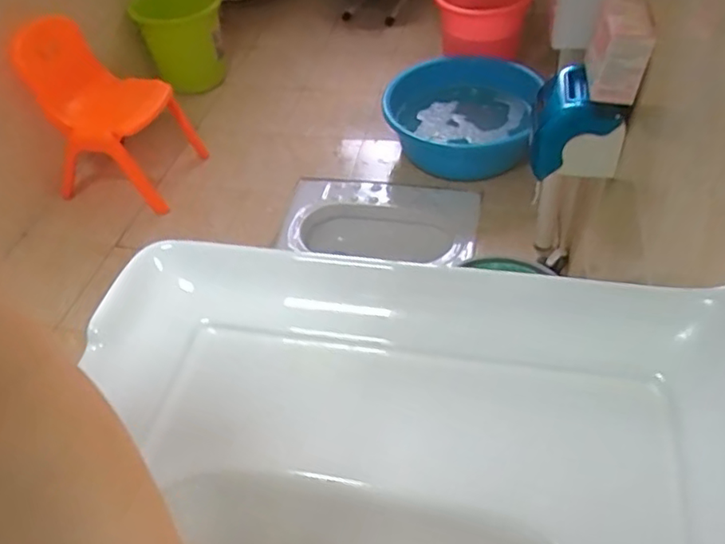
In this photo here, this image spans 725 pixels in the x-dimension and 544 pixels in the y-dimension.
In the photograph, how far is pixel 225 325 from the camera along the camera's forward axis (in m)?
0.47

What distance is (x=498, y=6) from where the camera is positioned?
2028mm

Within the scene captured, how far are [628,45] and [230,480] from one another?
77.9cm

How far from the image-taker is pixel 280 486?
39.4 cm

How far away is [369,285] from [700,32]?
1.768ft

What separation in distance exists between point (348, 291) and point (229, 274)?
0.315ft

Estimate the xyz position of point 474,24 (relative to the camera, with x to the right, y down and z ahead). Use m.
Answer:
(0.358, -0.794, 1.950)

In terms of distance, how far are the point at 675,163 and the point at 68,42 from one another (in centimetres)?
154.6

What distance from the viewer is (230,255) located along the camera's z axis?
479 mm

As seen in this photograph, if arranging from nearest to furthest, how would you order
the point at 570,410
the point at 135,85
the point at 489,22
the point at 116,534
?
1. the point at 116,534
2. the point at 570,410
3. the point at 135,85
4. the point at 489,22

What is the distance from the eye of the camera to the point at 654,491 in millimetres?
364

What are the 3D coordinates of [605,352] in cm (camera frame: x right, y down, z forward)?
(16.7, 5.6, 41.5)

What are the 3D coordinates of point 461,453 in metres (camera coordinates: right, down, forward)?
(0.065, 0.119, 0.395)

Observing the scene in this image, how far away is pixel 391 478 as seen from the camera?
1.281 ft

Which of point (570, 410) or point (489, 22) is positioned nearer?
point (570, 410)

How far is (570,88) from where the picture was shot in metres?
0.97

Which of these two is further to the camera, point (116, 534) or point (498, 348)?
point (498, 348)

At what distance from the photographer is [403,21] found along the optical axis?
7.516 ft

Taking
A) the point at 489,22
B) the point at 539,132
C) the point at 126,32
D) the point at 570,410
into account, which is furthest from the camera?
the point at 126,32

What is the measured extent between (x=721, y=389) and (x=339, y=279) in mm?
265

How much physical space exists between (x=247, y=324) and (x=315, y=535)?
16.0 centimetres

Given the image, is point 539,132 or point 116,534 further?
point 539,132

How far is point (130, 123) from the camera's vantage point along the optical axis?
1641 mm
